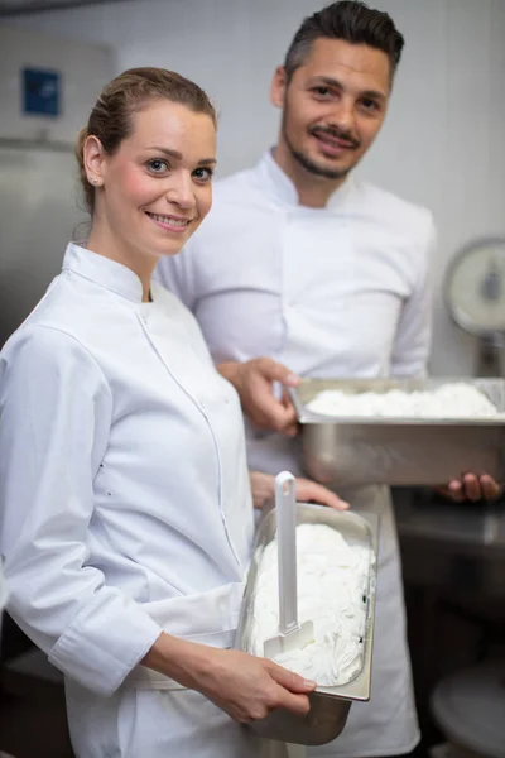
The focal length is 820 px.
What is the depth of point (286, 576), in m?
0.974
